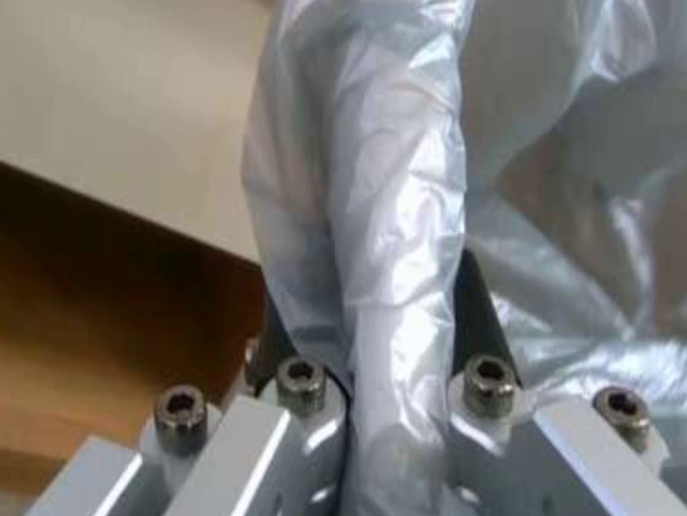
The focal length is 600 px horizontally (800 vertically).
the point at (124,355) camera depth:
57cm
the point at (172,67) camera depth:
32cm
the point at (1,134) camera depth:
31cm
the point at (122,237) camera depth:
66cm
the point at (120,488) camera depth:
8cm
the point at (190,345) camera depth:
63cm
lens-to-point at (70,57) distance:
30cm
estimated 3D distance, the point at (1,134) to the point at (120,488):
29cm
